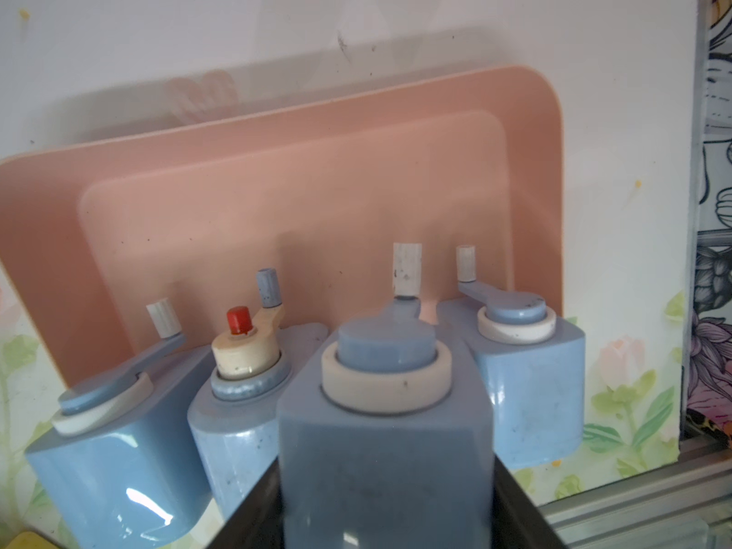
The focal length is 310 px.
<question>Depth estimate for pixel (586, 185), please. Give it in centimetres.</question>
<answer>approximately 19.4 cm</answer>
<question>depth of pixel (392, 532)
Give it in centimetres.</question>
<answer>approximately 6.8 cm</answer>
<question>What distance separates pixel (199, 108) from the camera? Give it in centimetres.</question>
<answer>approximately 17.7 cm</answer>
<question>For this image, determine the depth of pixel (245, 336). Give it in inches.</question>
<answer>approximately 5.4 in</answer>
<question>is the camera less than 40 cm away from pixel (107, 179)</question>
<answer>yes</answer>
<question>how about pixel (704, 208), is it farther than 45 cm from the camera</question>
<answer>no</answer>
